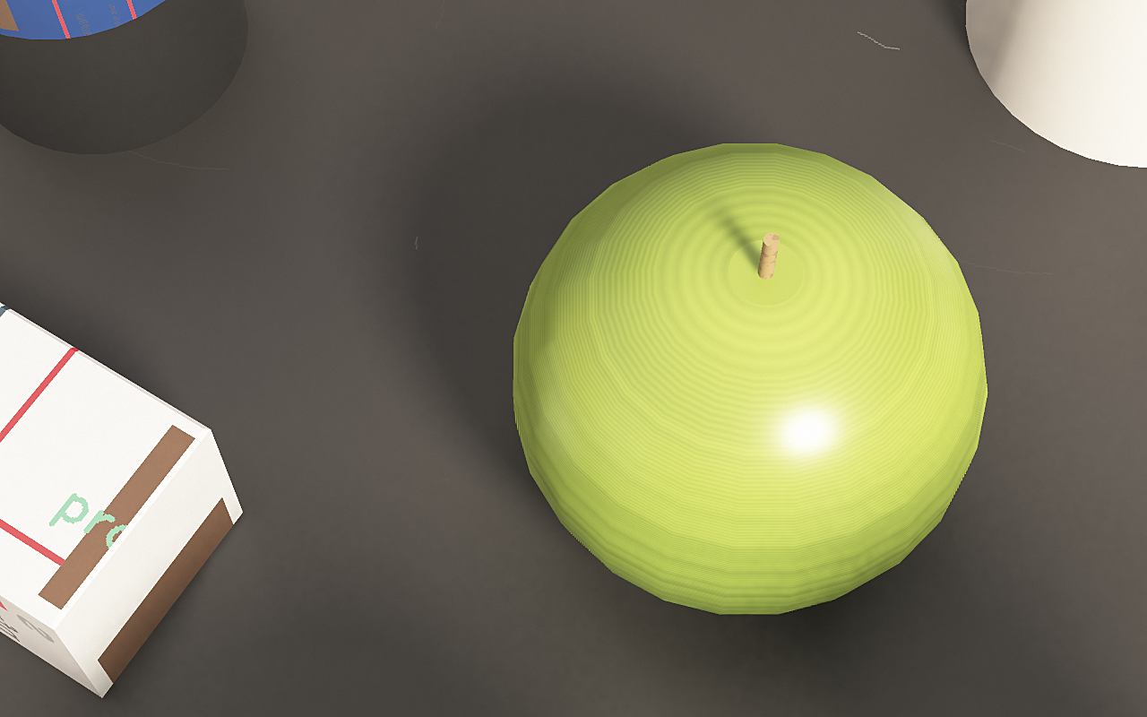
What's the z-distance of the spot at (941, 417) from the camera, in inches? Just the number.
12.5
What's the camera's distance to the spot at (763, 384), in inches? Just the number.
12.0
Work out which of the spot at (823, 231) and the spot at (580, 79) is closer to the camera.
spot at (823, 231)
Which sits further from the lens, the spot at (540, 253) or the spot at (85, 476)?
spot at (540, 253)
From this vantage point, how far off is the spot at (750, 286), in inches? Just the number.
12.2
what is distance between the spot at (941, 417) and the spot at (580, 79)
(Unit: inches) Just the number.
5.3
